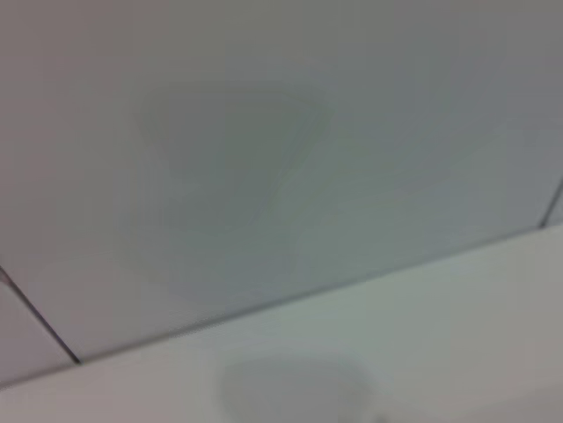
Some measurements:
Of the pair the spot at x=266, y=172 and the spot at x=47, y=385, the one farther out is the spot at x=47, y=385.
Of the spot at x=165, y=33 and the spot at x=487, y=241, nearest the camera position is the spot at x=165, y=33.
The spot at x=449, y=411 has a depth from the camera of 14.8 inches.
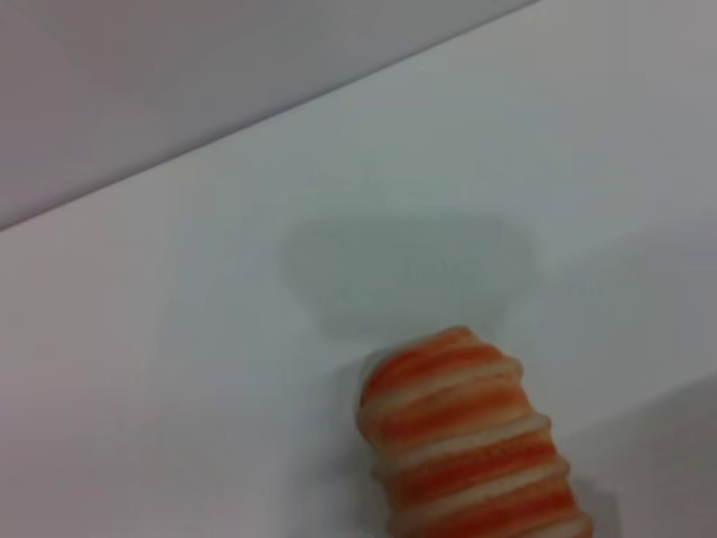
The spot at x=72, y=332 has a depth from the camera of 11.9 inches.
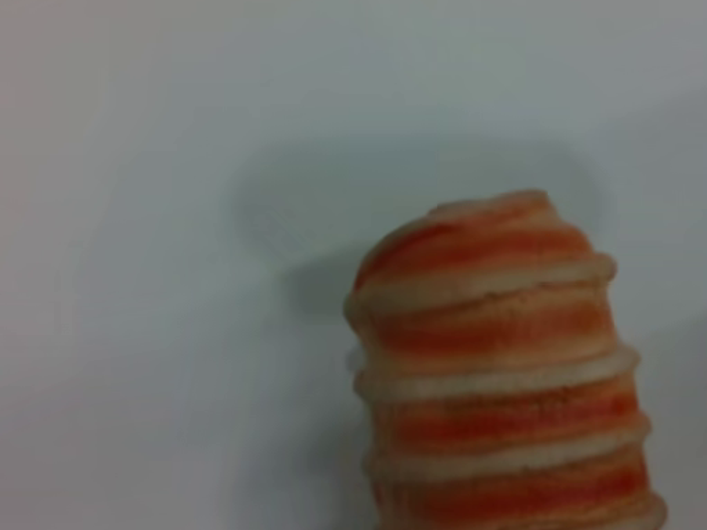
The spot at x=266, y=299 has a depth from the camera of 9.6 inches.
